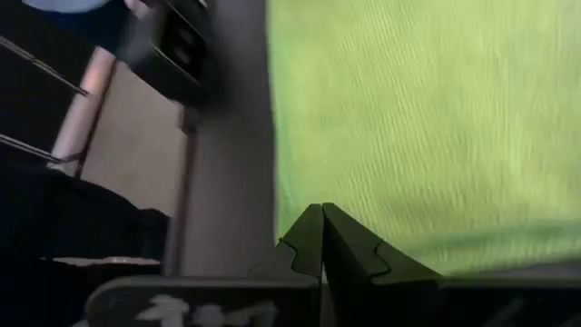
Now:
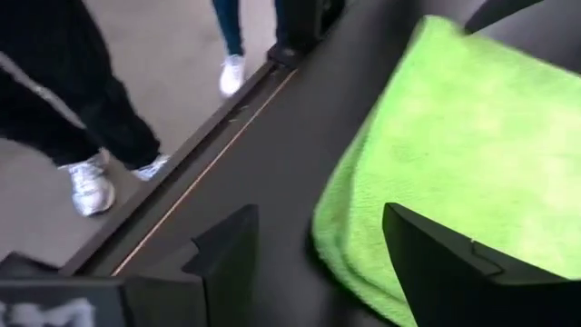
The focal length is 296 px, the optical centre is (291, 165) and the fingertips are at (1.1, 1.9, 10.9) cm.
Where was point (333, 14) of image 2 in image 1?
[198, 59]
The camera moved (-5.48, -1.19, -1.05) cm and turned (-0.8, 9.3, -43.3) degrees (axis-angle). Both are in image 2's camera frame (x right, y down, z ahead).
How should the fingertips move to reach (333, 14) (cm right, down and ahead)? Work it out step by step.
Same point in image 1: (198, 59)
Lens distortion: small
Corrected for the turn = (198, 59) rotated by (0.8, -9.3, 43.3) degrees = (253, -4)
Shift in x = 253 − 333 = -80 px
Pixels from centre = 253 − 291 = -38 px
Depth = (focal length × move right − pixels from centre × move ahead) ÷ shift = (296 × (-5.48) − (-38) × (-1.05)) ÷ (-80) = (-1622.08 − 39.9) ÷ (-80) = -1661.98 ÷ (-80) = 20.8 cm
Right of the camera = (x − centre x) × depth ÷ focal length = (333 − 291) × 20.8 ÷ 296 = 3.0 cm
Down from the camera = (y − centre y) × depth ÷ focal length = (14 − 165) × 20.8 ÷ 296 = -10.6 cm
From the fingertips = (right, down, depth) − fingertips = (3.0, -10.6, 20.8) − (1.1, 1.9, 10.9) = (1.9, -12.5, 9.9) cm
Between the fingers? no
